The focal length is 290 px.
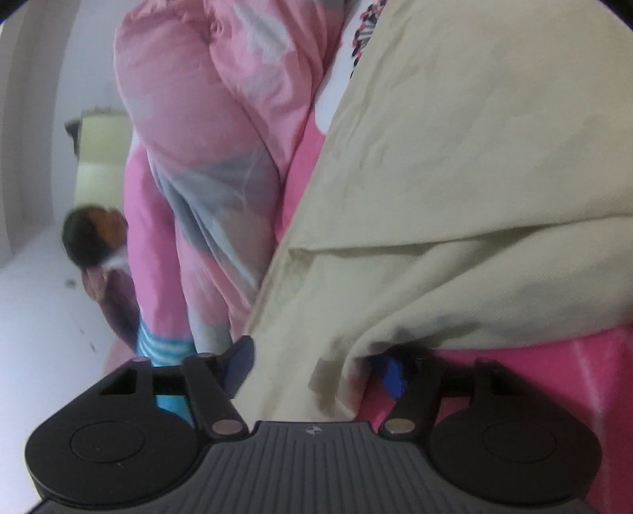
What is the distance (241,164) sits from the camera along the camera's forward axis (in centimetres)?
31.5

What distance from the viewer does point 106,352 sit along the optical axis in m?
1.225

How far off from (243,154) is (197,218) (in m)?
0.090

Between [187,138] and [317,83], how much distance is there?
0.158 metres

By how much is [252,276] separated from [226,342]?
0.144 metres

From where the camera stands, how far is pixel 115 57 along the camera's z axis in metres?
0.275

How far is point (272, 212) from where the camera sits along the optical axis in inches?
13.40

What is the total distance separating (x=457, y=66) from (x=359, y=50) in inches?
5.55

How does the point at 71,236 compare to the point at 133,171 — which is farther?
the point at 71,236

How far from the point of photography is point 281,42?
0.227 metres

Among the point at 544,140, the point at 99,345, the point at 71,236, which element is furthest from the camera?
the point at 99,345

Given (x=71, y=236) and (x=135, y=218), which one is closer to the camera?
(x=135, y=218)

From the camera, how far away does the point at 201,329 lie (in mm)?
411

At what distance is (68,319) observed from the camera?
4.225 ft

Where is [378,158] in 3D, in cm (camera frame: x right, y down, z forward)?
(3.5, -6.1, 15.0)

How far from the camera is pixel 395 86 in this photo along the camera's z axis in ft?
0.460

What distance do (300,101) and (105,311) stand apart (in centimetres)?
82.4

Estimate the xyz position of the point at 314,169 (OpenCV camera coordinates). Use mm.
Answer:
(1, -93, 258)

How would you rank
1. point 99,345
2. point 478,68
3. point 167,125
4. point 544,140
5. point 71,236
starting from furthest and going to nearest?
point 99,345 > point 71,236 > point 167,125 > point 478,68 > point 544,140

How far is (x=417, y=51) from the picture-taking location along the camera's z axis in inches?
4.72

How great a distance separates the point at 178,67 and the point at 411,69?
1.024ft

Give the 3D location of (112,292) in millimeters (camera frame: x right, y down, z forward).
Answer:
(-595, 63, 734)

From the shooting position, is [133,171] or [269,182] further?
[133,171]
